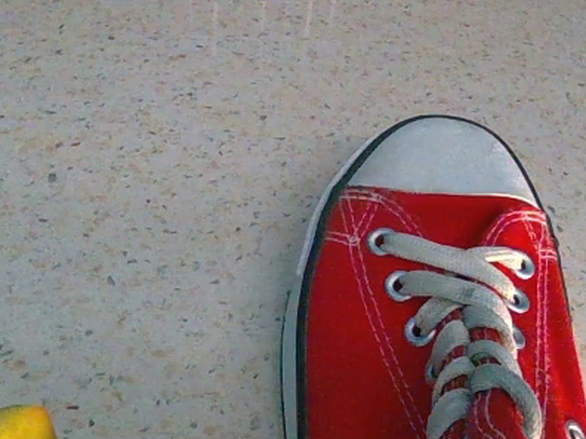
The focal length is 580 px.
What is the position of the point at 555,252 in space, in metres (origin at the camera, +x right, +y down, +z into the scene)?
(0.087, 0.011, 0.185)

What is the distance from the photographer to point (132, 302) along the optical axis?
19.8 cm

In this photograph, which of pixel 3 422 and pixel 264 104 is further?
pixel 264 104

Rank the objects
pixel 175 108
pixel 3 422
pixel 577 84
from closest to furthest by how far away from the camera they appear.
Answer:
pixel 3 422, pixel 175 108, pixel 577 84

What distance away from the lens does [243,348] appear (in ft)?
0.622

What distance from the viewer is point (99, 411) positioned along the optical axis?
171mm

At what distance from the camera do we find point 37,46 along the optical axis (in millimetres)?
293

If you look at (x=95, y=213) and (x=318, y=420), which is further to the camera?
(x=95, y=213)

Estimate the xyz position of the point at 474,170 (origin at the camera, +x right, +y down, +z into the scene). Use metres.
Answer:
(0.063, -0.017, 0.196)

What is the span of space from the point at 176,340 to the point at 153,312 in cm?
1.4

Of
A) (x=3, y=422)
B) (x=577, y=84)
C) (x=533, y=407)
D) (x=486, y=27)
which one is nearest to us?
(x=3, y=422)

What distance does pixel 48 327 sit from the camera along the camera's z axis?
0.617 feet

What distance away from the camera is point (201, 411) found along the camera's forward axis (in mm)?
173

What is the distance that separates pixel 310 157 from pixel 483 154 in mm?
82

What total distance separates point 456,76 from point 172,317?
0.213 metres

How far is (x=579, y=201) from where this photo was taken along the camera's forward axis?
10.15 inches

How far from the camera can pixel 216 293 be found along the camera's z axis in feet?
0.667

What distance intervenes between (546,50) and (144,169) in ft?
0.855

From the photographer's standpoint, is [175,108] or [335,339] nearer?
[335,339]

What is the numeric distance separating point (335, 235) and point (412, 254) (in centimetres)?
2.6

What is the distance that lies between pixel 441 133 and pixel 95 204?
5.24 inches

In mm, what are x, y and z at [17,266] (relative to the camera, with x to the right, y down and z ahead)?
(-94, 16, 203)

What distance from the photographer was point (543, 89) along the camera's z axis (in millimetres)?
321
